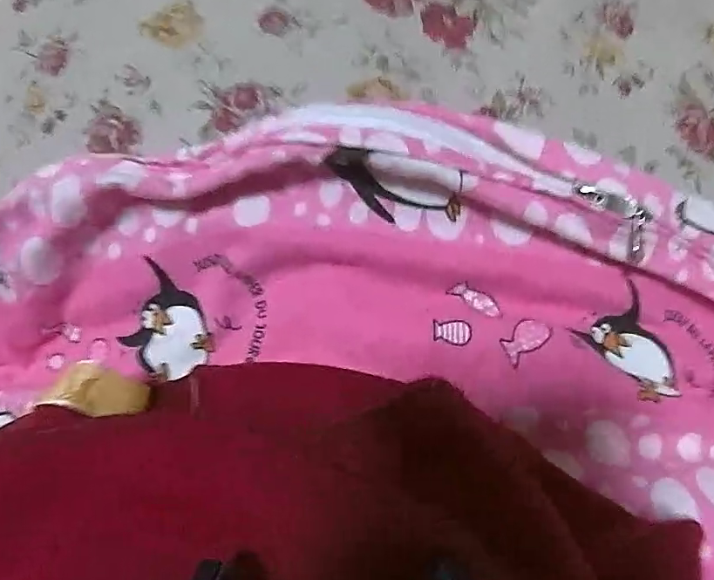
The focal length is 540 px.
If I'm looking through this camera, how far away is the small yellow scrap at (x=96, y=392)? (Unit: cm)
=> Roughly 15.9 centimetres
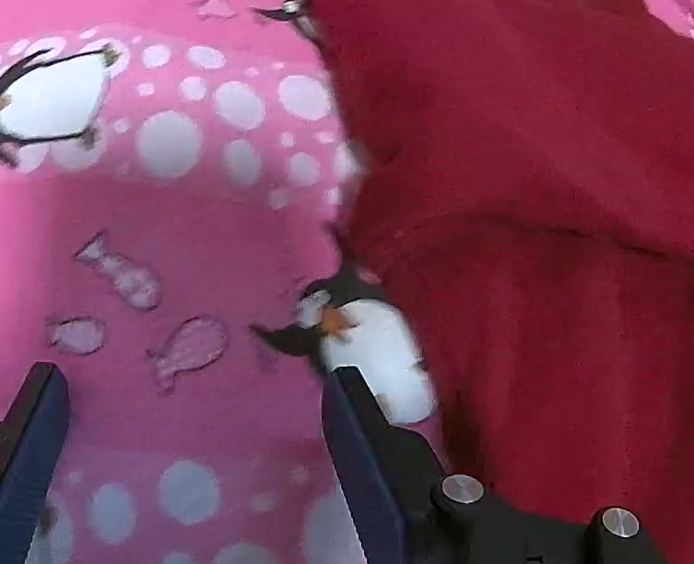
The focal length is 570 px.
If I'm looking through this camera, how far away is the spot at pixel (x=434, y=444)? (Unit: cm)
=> Roughly 14.3 centimetres
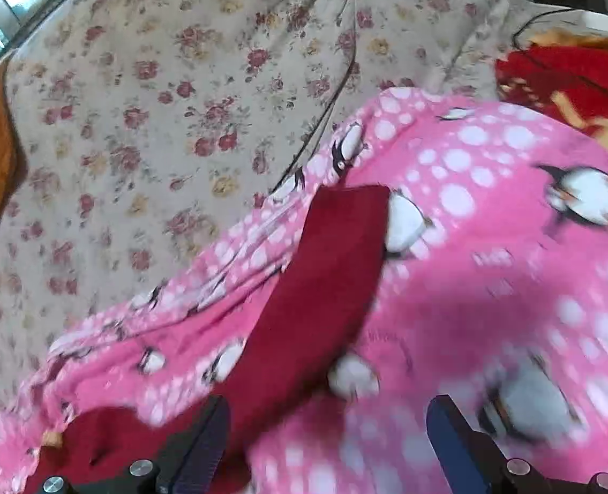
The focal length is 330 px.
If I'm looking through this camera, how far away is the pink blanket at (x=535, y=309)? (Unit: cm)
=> Roughly 13.5 centimetres
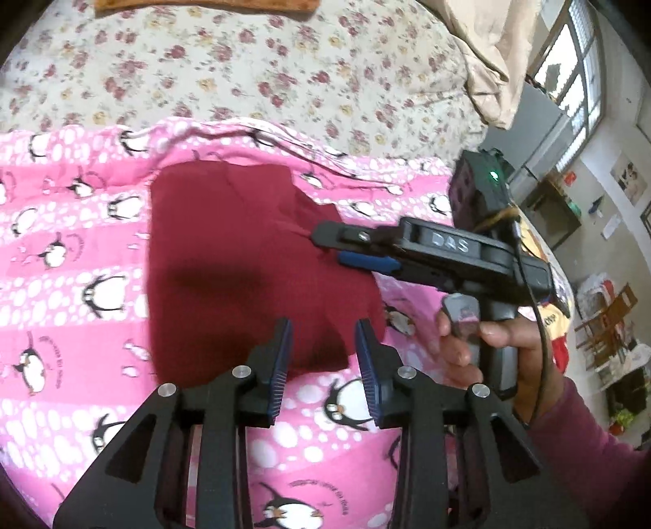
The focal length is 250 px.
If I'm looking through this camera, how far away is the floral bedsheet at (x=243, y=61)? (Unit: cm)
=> Roughly 28.1 centimetres
